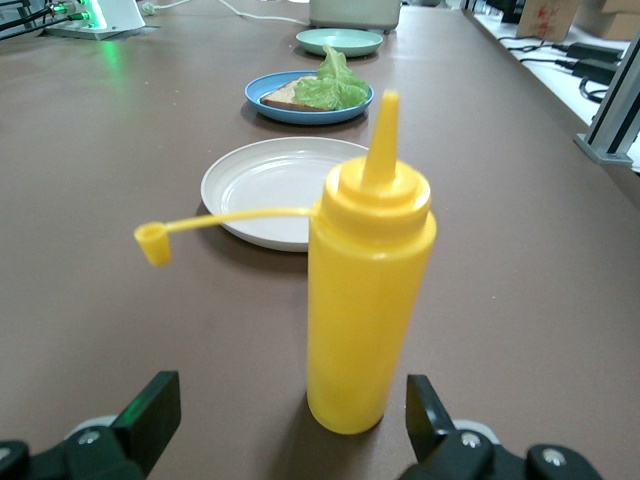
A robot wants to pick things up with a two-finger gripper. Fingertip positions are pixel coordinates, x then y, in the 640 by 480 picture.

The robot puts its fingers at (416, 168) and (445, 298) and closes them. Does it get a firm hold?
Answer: No

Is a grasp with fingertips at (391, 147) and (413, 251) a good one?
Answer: Yes

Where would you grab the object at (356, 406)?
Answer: [[303, 200], [461, 182]]

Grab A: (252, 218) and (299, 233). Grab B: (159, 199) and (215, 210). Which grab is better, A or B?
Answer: A

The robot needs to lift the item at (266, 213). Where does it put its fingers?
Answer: [[230, 224], [261, 236]]

